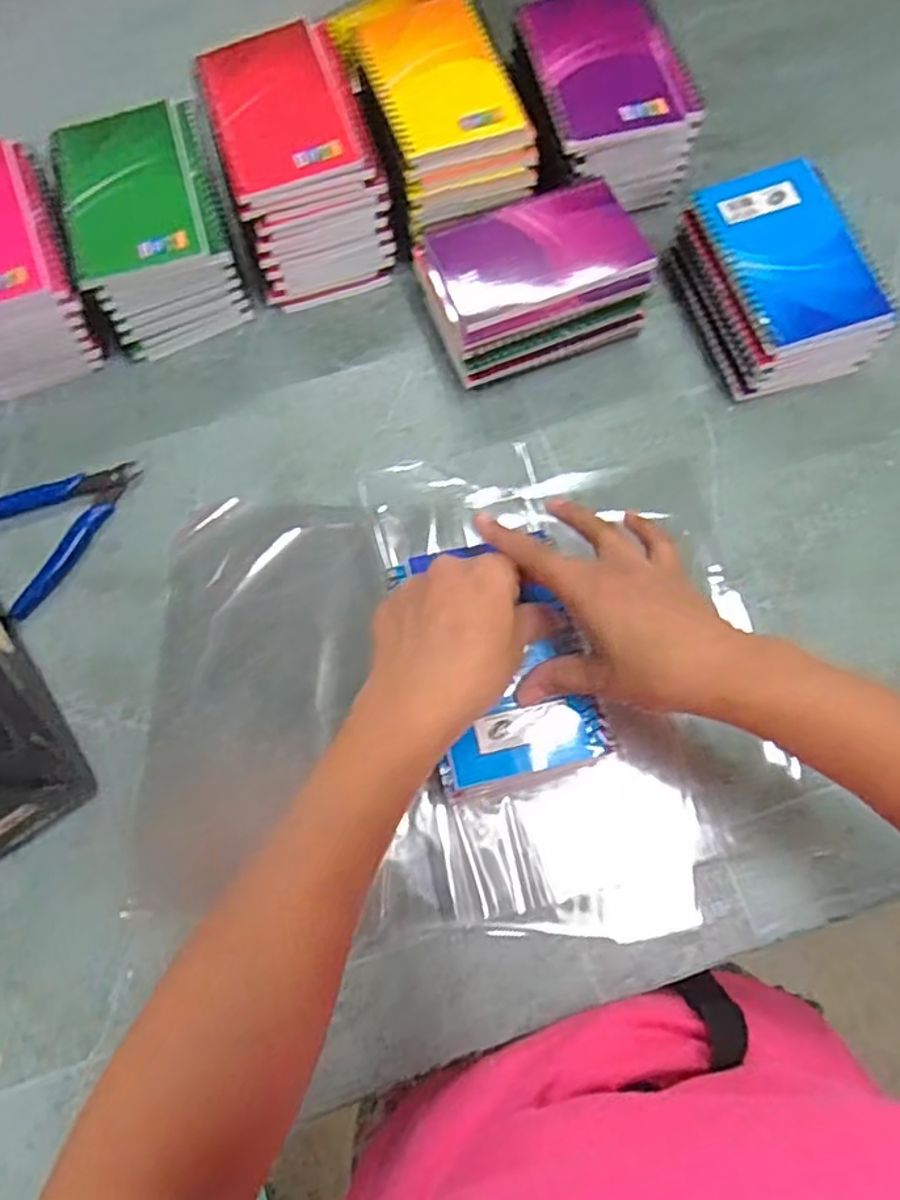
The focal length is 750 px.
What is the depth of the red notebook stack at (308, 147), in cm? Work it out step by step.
Opposite edges: (252, 34), (347, 295)
Real size ≈ 19.7 cm
Size in the image = √((347 - 252)² + (295 - 34)²) = 278 px
Depth = focal length · real size / size in the image = 750 · 19.7 / 278 = 53.1 cm
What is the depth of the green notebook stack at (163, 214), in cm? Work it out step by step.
Opposite edges: (109, 115), (181, 351)
Real size ≈ 17.4 cm
Size in the image = √((181 - 109)² + (351 - 115)²) = 247 px
Depth = focal length · real size / size in the image = 750 · 17.4 / 247 = 52.8 cm
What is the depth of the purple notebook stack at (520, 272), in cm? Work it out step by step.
Opposite edges: (429, 314), (648, 241)
Real size ≈ 15.7 cm
Size in the image = √((648 - 429)² + (314 - 241)²) = 231 px
Depth = focal length · real size / size in the image = 750 · 15.7 / 231 = 51.0 cm
